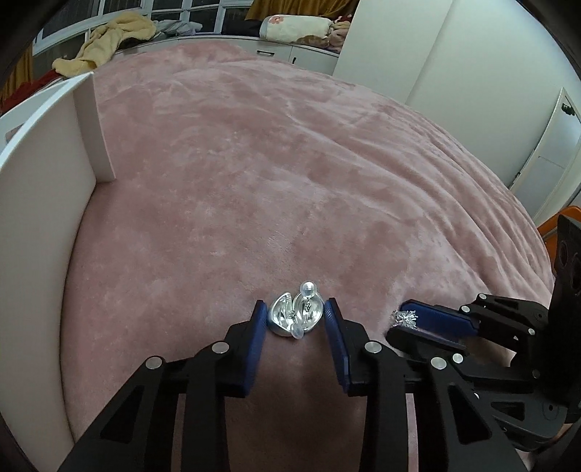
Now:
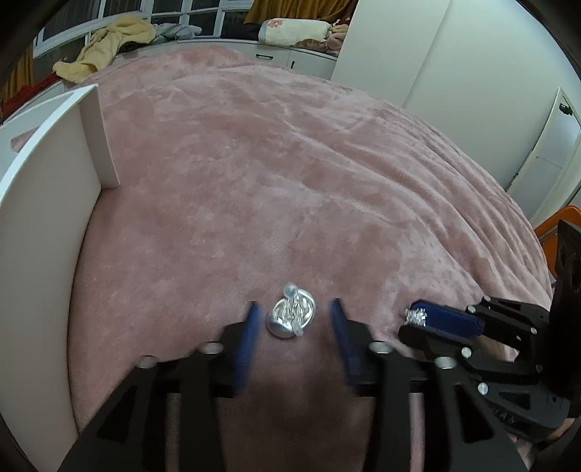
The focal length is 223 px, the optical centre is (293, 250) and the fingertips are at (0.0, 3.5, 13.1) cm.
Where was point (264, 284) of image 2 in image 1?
[267, 284]
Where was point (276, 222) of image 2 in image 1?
[280, 218]
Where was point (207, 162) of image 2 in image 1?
[206, 154]
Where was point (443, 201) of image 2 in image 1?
[450, 198]
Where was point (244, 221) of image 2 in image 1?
[246, 217]
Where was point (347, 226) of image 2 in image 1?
[354, 224]
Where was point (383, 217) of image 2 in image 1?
[391, 214]
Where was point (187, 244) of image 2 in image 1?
[185, 242]
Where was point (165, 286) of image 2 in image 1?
[161, 287]
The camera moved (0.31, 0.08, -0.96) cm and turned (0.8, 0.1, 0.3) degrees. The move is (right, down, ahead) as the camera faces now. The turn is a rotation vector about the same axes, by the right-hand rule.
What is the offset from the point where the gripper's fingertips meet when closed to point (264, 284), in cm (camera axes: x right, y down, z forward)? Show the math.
Match in image 1: (267, 284)
Lens distortion: small
Corrected for the turn = (267, 284) rotated by (-0.8, -0.1, -0.3) degrees = (267, 287)
Shift in x = 267 - 264 = 3 px, too small to triangulate
Depth by eye: about 13.6 cm
Right of the camera = (x - centre x) * depth / focal length = (264 - 293) * 13.6 / 223 = -1.8 cm
Down from the camera = (y - centre y) * depth / focal length = (284 - 250) * 13.6 / 223 = 2.1 cm
From the fingertips = (right, down, depth) - fingertips = (-1.8, 2.1, 13.6) - (0.0, 3.5, 13.1) = (-1.8, -1.4, 0.5) cm
Between the fingers? maybe
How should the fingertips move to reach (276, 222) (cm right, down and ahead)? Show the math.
Match in image 1: (280, 218)
Lens distortion: small
Corrected for the turn = (280, 218) rotated by (-0.8, -0.1, -0.3) degrees = (279, 221)
Shift in x = 279 - 276 = 3 px, too small to triangulate
Depth by eye: about 16.3 cm
Right of the camera = (x - centre x) * depth / focal length = (276 - 293) * 16.3 / 223 = -1.2 cm
Down from the camera = (y - centre y) * depth / focal length = (222 - 250) * 16.3 / 223 = -2.0 cm
From the fingertips = (right, down, depth) - fingertips = (-1.2, -2.0, 16.3) - (0.0, 3.5, 13.1) = (-1.2, -5.5, 3.2) cm
Between the fingers? no
